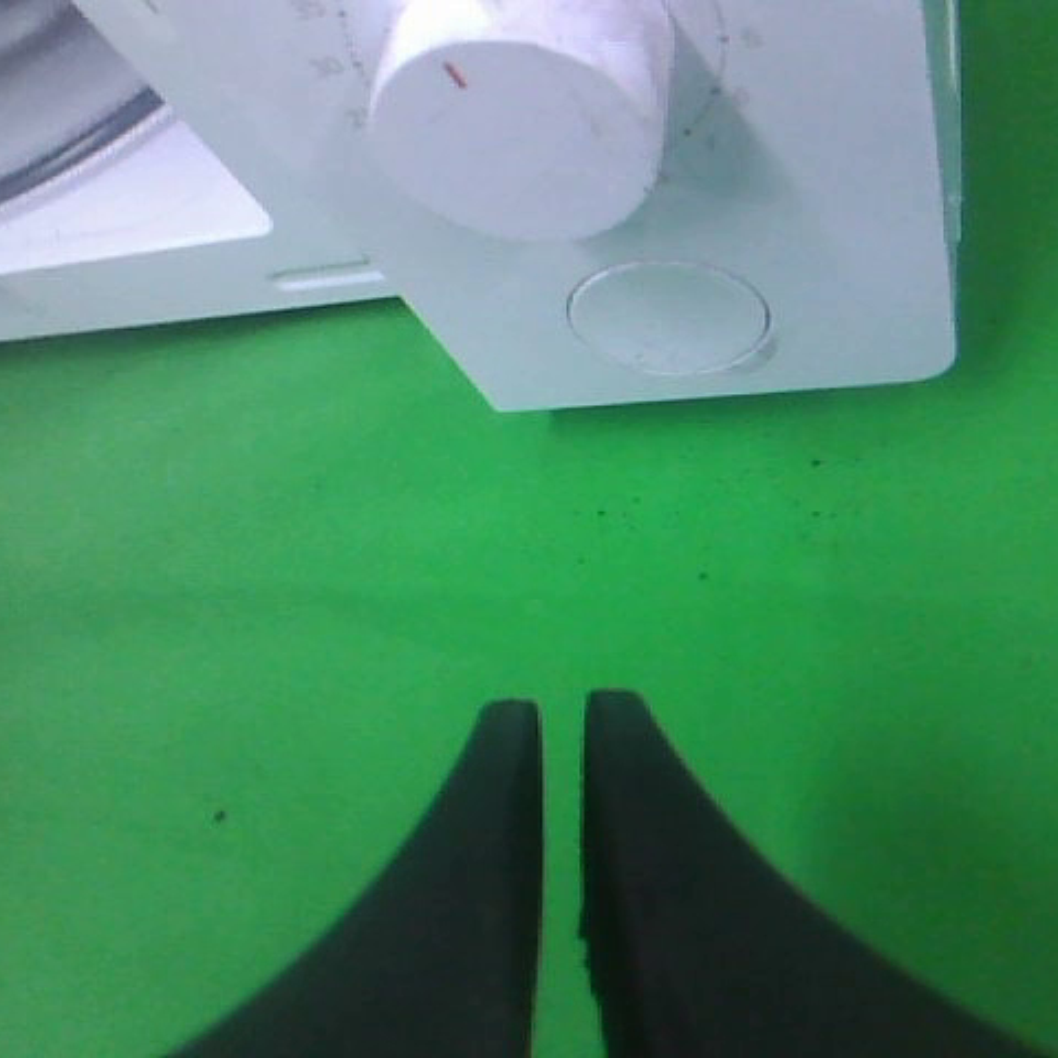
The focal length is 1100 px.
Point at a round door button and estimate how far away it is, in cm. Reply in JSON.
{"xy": [668, 316], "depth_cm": 18.1}
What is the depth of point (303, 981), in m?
0.068
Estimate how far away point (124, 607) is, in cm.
27.3
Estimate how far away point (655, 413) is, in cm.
24.4
